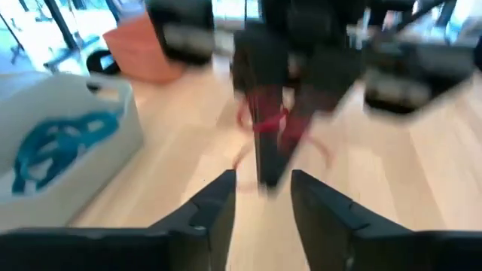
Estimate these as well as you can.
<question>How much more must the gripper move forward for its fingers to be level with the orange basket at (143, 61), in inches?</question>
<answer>around 13.3 in</answer>
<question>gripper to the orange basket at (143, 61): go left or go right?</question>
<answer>left</answer>
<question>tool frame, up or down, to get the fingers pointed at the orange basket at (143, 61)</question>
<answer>up</answer>
